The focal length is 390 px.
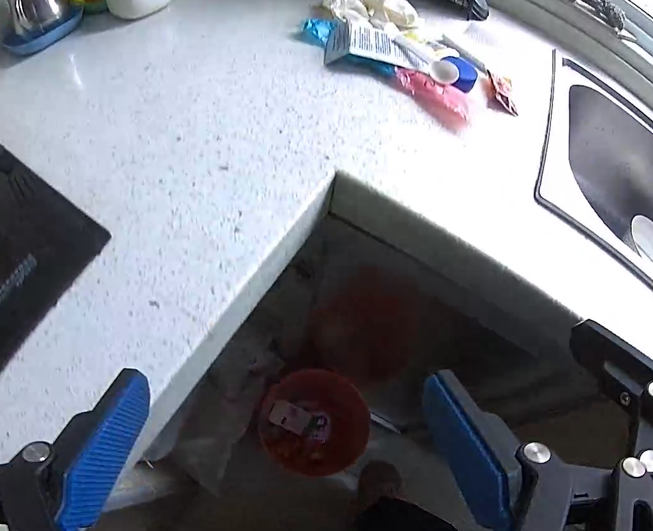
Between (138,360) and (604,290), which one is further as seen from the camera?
(604,290)

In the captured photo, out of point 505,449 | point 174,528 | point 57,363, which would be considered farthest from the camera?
point 174,528

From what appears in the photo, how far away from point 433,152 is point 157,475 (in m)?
0.59

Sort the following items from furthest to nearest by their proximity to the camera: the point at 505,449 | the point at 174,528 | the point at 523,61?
the point at 174,528
the point at 523,61
the point at 505,449

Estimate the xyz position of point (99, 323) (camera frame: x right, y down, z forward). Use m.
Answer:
(-0.134, 0.035, 0.198)

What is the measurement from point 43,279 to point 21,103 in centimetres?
24.3

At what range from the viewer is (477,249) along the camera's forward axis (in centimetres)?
25.6

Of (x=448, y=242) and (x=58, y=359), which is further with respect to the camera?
(x=448, y=242)

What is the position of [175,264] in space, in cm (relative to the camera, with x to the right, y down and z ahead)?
(-9.2, -0.1, 22.3)

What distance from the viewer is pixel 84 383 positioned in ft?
0.59

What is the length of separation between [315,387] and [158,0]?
0.75 meters

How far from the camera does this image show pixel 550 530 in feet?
0.16

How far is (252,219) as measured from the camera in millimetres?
245

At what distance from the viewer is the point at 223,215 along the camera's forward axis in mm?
244

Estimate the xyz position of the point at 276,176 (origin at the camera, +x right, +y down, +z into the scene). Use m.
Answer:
(-0.034, -0.063, 0.265)

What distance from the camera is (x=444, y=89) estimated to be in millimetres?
321

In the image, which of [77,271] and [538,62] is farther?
[538,62]

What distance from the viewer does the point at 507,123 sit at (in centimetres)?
33.4

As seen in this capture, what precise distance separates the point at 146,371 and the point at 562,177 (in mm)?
371

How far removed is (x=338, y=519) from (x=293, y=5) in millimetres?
1029

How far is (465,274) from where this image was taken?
282 millimetres

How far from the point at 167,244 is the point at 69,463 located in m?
0.19

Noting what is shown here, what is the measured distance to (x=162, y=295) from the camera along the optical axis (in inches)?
8.38
